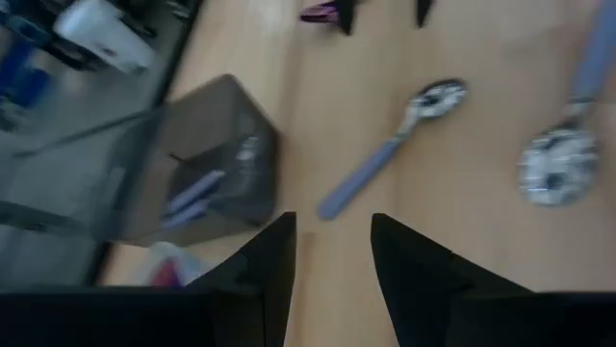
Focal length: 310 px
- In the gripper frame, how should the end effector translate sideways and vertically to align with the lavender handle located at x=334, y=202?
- It's 10 millimetres right and 59 millimetres down in the gripper's frame.
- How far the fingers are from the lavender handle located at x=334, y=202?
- I estimate 163 millimetres.
